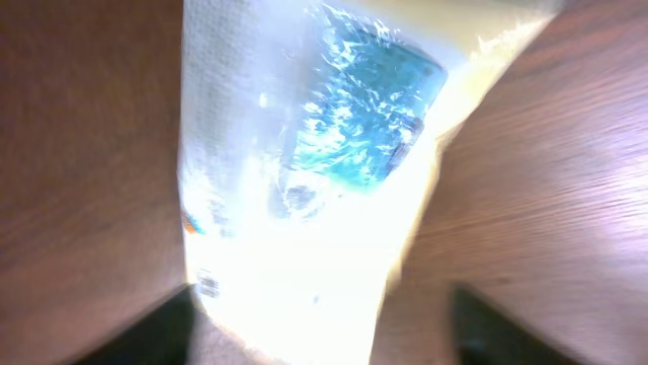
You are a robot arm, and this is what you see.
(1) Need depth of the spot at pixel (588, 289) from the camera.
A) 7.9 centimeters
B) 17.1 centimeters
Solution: B
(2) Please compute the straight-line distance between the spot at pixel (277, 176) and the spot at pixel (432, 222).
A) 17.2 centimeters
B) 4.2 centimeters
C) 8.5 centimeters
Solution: C
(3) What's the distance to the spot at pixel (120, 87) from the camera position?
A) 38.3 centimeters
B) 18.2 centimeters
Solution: B
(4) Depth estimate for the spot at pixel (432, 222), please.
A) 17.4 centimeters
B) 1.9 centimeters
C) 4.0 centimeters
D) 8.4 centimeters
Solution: A
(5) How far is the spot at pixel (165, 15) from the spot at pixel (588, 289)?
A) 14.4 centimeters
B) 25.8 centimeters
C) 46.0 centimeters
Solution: B
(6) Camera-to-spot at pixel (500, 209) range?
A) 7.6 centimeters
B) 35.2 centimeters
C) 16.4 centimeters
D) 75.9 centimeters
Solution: C
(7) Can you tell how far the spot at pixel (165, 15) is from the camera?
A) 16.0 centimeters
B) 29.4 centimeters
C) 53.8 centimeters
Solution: A
